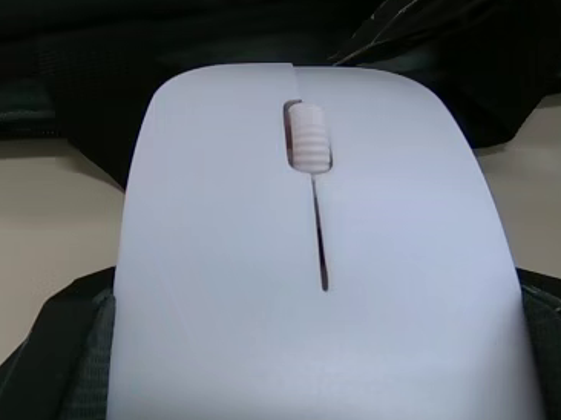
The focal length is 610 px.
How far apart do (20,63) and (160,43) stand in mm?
47

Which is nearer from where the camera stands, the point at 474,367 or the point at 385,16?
the point at 474,367

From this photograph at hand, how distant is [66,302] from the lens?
78 mm

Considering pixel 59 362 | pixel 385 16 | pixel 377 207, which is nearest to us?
pixel 59 362

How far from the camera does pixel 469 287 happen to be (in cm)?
8.5

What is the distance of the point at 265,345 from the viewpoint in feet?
0.251

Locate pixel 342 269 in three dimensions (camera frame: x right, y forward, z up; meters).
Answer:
(0.009, 0.084, -0.008)

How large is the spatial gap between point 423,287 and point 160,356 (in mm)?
37

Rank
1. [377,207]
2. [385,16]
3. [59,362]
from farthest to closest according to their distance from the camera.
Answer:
[385,16], [377,207], [59,362]

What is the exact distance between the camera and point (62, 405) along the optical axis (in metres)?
0.061

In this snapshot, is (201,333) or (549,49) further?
(549,49)

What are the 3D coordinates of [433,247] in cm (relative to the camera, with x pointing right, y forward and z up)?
(2.2, 8.8, -0.5)

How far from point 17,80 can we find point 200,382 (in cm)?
15.6

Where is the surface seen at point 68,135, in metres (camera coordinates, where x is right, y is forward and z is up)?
(-0.069, 0.194, 0.024)

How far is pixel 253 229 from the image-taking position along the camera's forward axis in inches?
3.44

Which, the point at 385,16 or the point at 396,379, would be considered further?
the point at 385,16

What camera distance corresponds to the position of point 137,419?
72 millimetres

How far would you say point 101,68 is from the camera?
18.8 centimetres

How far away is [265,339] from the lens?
7.7 cm

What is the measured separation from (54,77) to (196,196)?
12.1 centimetres

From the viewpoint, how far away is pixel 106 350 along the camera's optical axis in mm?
75

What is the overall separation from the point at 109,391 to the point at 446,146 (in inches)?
2.62

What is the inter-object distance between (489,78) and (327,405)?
13.8cm
